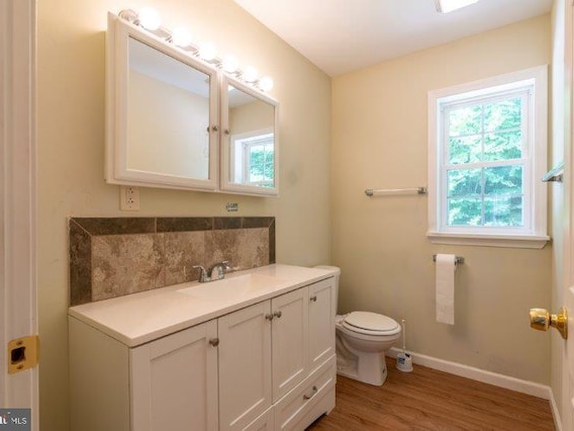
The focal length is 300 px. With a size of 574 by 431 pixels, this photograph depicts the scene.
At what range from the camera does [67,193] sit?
117 cm

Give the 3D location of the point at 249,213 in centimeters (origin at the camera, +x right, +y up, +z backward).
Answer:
(-25, 1, -198)

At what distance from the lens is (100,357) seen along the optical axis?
988mm

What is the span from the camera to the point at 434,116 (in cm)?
234

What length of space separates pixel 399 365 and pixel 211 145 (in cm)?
216

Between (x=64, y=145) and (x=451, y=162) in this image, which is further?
(x=451, y=162)

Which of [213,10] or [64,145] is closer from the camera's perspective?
[64,145]

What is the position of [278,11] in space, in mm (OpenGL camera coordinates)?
(-58, 1358, -1972)

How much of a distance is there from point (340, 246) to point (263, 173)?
1.22m

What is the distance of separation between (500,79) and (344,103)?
1.20 meters

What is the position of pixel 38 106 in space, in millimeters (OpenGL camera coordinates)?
(-916, 401, -1084)

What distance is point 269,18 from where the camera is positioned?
204 cm

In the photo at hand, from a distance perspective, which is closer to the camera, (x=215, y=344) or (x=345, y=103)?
(x=215, y=344)

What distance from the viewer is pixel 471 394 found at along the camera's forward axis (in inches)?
79.6

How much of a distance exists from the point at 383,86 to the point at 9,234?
2.72 m

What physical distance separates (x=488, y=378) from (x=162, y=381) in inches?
90.5

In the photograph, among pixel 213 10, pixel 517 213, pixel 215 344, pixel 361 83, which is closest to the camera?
pixel 215 344

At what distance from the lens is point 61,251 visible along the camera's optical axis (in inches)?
45.0

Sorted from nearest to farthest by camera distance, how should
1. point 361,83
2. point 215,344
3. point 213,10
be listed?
point 215,344 < point 213,10 < point 361,83

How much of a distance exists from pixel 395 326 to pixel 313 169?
141 cm

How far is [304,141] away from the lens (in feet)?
8.24

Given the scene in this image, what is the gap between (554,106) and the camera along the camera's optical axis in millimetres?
1850

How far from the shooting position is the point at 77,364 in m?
1.12
